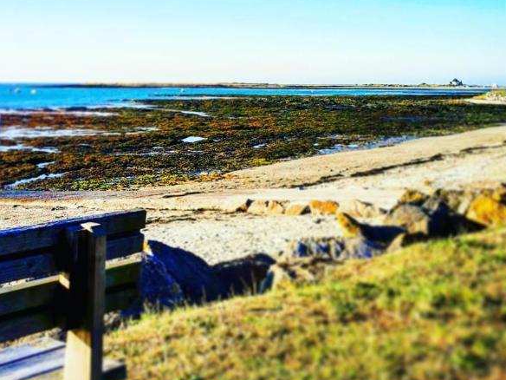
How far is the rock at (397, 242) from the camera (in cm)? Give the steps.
Edge pixels: (386, 252), (410, 238)
Real span ≈ 25.0 cm
Span in pixels = √((410 − 386)² + (252 − 238)²) = 28 px
Focal length ≈ 590 px
Distance = focal length × real span ÷ span in pixels = 590 × 25.0 ÷ 28 = 526.8 cm
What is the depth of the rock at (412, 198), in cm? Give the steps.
Edge pixels: (401, 196), (427, 198)
Real span ≈ 30.1 cm
Span in pixels = √((427 − 401)² + (198 − 196)²) = 26 px
Distance = focal length × real span ÷ span in pixels = 590 × 30.1 ÷ 26 = 683.0 cm
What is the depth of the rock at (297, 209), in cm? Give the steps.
Edge pixels: (284, 209), (311, 209)
Real span ≈ 36.0 cm
Span in pixels = 311 − 284 = 27 px
Distance = focal length × real span ÷ span in pixels = 590 × 36.0 ÷ 27 = 786.7 cm
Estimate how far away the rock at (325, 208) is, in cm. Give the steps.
Edge pixels: (308, 206), (339, 207)
Real span ≈ 39.4 cm
Span in pixels = √((339 − 308)² + (207 − 206)²) = 31 px
Distance = focal length × real span ÷ span in pixels = 590 × 39.4 ÷ 31 = 749.9 cm
